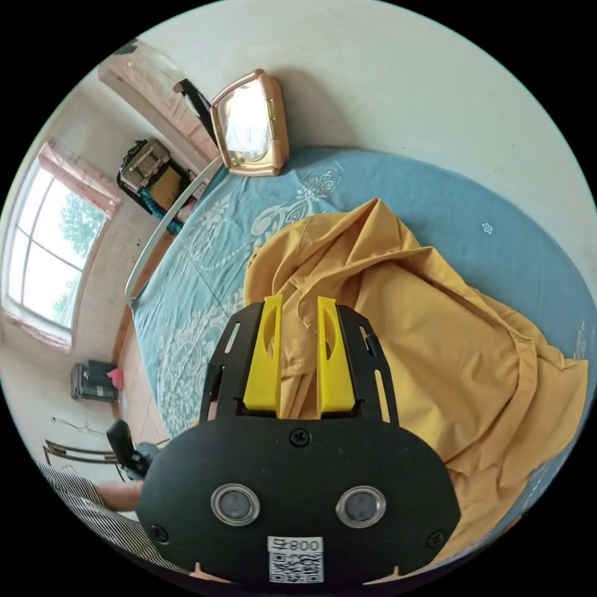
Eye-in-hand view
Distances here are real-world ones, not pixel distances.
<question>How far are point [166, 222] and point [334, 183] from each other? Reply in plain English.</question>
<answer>Measured point to point, point [166, 222] and point [334, 183] are 80.6 centimetres apart.</answer>
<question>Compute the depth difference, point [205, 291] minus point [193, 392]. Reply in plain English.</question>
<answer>Along the optical axis, point [205, 291] lies beyond point [193, 392] by 9.3 centimetres.</answer>
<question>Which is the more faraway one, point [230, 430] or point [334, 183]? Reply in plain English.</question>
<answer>For point [230, 430] versus point [334, 183], the deeper object is point [334, 183].</answer>
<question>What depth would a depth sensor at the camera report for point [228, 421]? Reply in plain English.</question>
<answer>The estimated depth of point [228, 421] from the camera is 4.6 centimetres.</answer>
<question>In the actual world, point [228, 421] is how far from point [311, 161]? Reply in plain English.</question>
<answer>Point [311, 161] lies at a distance from point [228, 421] of about 66.4 centimetres.</answer>
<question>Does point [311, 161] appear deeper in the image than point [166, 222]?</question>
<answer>No</answer>
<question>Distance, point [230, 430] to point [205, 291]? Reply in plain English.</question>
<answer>A straight line from point [230, 430] to point [205, 291] would be 51.3 centimetres long.</answer>
